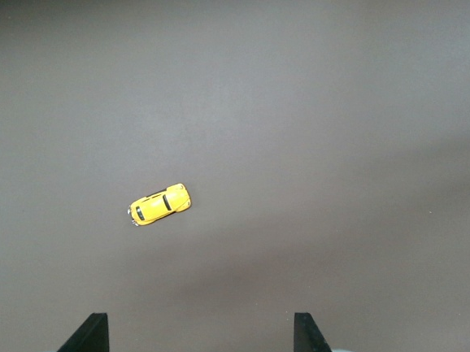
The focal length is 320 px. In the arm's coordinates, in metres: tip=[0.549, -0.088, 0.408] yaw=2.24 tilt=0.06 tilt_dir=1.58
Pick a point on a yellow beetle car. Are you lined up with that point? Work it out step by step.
Yellow beetle car: at (155, 206)
Where the gripper would land: (205, 203)
Error right in the picture ≈ -0.084 m
Error up in the picture ≈ 0.002 m
Picture right, in the arm's axes = (cos(yaw), sin(yaw)) = (cos(2.24), sin(2.24)) = (-0.620, 0.784)
Picture up, in the arm's axes = (-sin(yaw), cos(yaw)) = (-0.784, -0.620)
Move = error right × picture right + error up × picture up = -0.084 × (-0.620, 0.784) + 0.002 × (-0.784, -0.620) = (0.051, -0.067) m
Goal = tip + move = (0.549, -0.088) + (0.051, -0.067) = (0.600, -0.155) m
Length of the move = √(0.051² + (-0.067)²) = 0.084 m
Lined up (within 0.02 m)? 0.084 ≥ 0.02, so no
